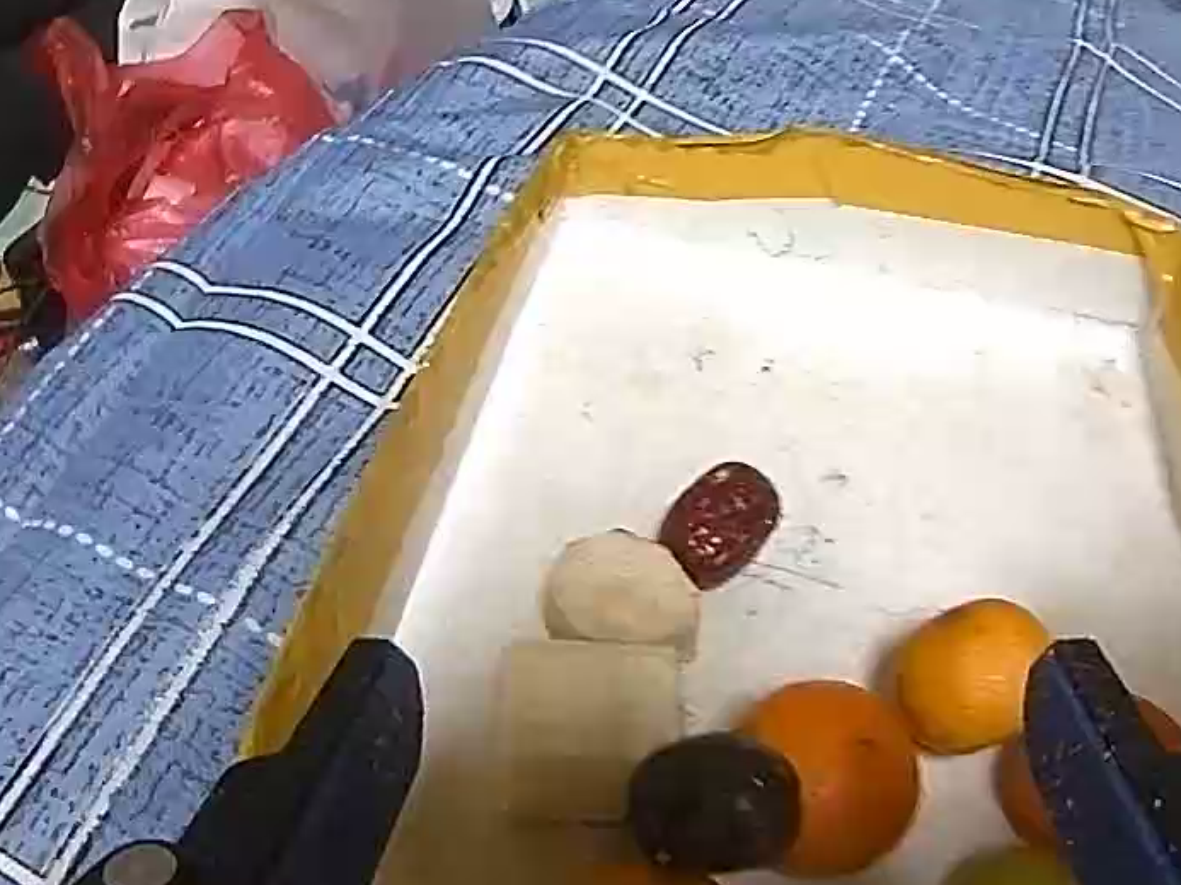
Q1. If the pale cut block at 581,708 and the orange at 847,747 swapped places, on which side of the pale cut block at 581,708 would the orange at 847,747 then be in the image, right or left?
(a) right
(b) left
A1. b

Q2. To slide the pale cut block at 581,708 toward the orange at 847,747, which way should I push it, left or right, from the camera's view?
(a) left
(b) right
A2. b

